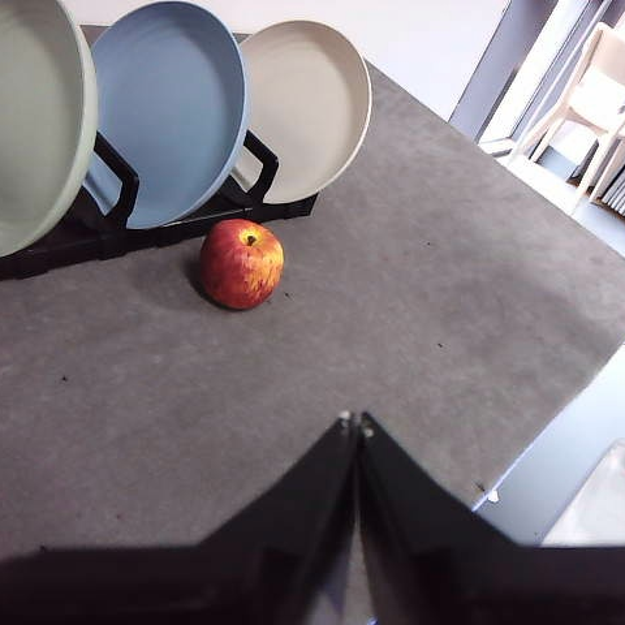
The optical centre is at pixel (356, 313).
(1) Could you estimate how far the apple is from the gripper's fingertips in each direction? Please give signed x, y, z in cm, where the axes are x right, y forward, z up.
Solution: (-9.5, 35.3, 7.9)
